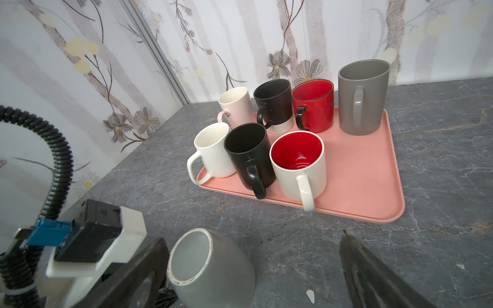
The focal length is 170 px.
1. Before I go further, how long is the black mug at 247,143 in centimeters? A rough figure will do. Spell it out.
Twelve centimetres
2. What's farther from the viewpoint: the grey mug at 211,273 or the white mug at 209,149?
The white mug
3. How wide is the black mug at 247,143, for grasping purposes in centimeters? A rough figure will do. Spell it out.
Six centimetres
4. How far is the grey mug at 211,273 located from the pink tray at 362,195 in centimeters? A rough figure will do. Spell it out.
Twenty-four centimetres
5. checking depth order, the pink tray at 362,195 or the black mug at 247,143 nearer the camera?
The pink tray
